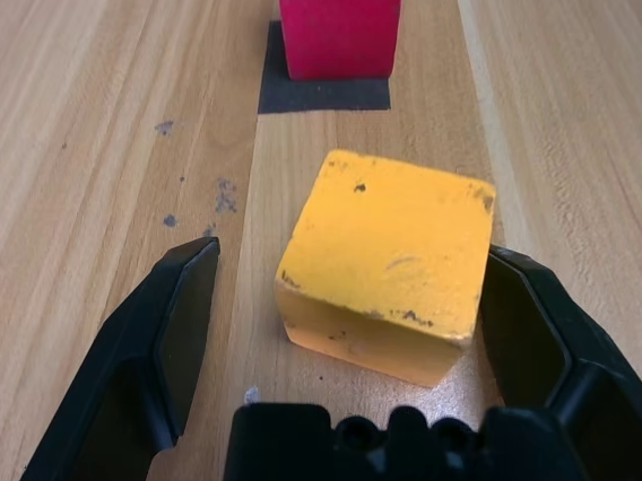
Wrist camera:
Could you estimate how much farther point (581, 0) is from the camera than point (40, 238)?
Depth difference is 0.039 m.

Order point (193, 297) and point (304, 199) by distance to the camera: which is closest?
Point (193, 297) is nearer.

I'd like the distance from the camera to point (580, 280).
It's 0.120 m away.

How far from the camera would you say point (337, 50) is?
0.160 m.

Give me the depth of point (182, 261).
Point (182, 261) sits about 0.101 m away.

I need the actual distance from point (182, 261) to point (304, 199), not the on-screen one.
Estimated: 0.052 m.

